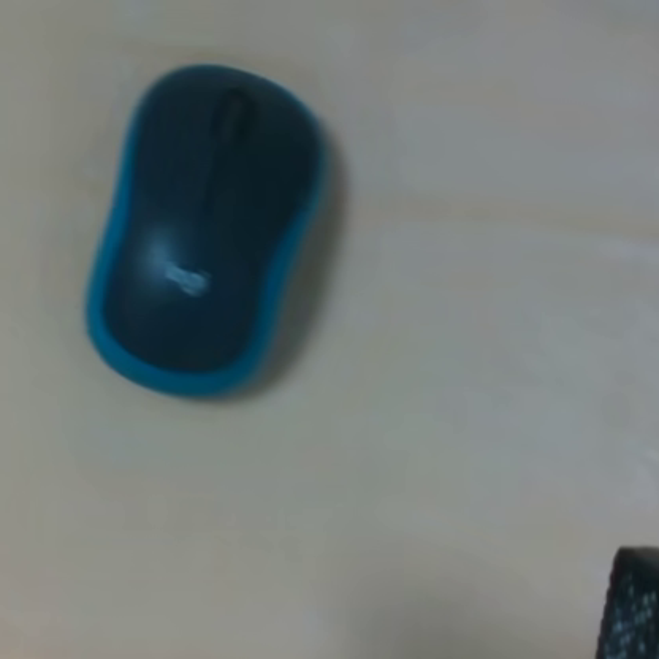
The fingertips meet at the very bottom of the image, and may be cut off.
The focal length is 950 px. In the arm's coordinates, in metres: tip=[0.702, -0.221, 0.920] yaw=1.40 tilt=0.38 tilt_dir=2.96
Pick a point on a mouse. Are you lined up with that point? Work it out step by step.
Mouse: pixel (220, 178)
Where the gripper would land: (208, 478)
Gap right in the image ≈ 0.003 m
Gap up in the image ≈ 0.088 m
Image right, in the arm's axes = (cos(yaw), sin(yaw)) = (cos(1.40), sin(1.40)) = (0.170, 0.985)
Image up, in the arm's axes = (-sin(yaw), cos(yaw)) = (-0.985, 0.170)
Move = gap right × image right + gap up × image up = 0.003 × (0.170, 0.985) + 0.088 × (-0.985, 0.170) = (-0.086, 0.018) m
New position = tip + move = (0.702, -0.221) + (-0.086, 0.018) = (0.616, -0.203) m
Length of the move = √((-0.086)² + 0.018²) = 0.088 m
Lined up (within 0.02 m)? 0.088 ≥ 0.02, so no
